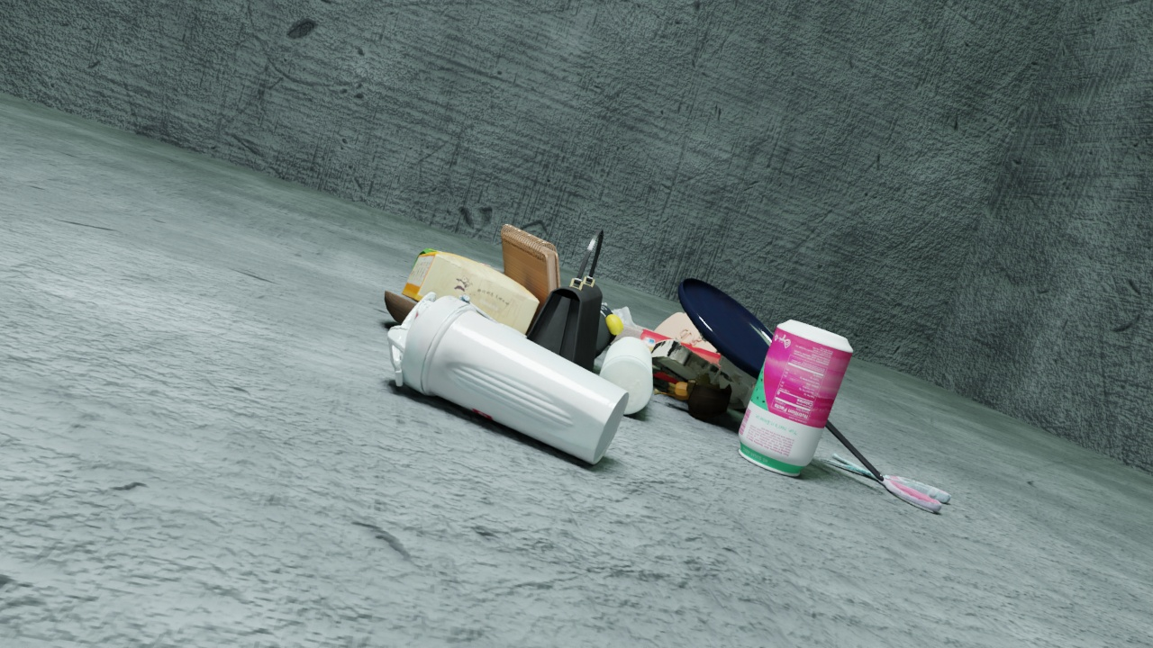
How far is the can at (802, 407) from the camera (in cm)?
95.1
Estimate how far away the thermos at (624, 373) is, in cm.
106.6
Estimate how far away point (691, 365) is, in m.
1.246
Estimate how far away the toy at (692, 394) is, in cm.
109.8
